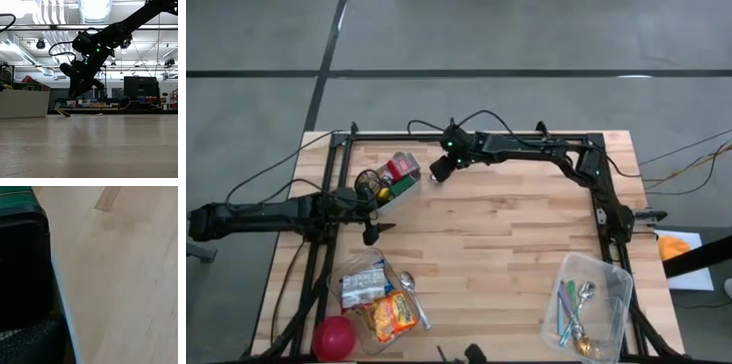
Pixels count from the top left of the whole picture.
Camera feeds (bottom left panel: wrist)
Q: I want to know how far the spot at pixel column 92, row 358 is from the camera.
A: 173 millimeters
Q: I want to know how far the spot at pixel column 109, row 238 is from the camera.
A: 217 millimeters
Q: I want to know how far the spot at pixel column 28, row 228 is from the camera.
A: 81 millimeters
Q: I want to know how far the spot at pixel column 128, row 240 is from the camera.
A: 215 millimeters
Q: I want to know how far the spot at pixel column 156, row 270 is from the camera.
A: 200 millimeters
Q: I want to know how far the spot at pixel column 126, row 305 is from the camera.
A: 188 millimeters
